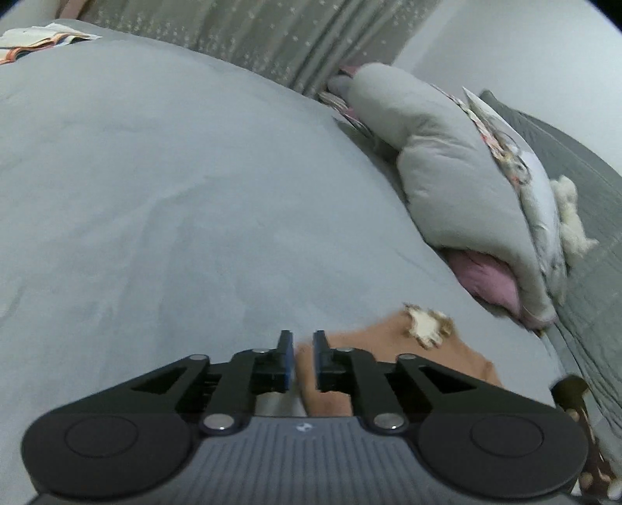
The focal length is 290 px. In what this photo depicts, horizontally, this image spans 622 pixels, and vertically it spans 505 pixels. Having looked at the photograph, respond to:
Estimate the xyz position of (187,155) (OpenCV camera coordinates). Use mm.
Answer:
(-136, -132, 301)

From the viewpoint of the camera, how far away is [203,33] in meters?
1.358

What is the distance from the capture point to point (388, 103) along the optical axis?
0.668 meters

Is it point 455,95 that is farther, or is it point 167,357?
point 455,95

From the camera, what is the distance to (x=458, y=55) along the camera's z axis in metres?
1.404

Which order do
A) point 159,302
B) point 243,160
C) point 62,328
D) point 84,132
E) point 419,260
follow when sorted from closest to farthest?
point 62,328 → point 159,302 → point 84,132 → point 243,160 → point 419,260

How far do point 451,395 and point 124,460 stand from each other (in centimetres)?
8.1

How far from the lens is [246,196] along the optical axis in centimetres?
30.4

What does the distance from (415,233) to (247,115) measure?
402 mm

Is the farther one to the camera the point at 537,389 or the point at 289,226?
the point at 537,389

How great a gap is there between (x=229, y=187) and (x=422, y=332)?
0.261 meters

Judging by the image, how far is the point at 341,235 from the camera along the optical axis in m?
0.357

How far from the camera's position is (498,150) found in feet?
1.705

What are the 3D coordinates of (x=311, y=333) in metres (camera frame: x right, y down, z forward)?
(0.006, 0.051, 0.221)

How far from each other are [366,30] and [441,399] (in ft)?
7.601

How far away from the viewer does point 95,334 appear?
5.08 inches

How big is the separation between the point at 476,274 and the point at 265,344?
0.456 m

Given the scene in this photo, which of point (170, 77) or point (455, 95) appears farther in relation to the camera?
point (455, 95)

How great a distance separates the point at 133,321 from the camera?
149mm

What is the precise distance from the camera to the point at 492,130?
1.989 ft

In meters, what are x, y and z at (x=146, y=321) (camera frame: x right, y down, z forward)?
(-0.096, 0.033, 0.155)

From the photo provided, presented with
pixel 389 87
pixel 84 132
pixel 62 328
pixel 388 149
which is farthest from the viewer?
pixel 388 149

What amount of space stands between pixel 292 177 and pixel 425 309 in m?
0.257
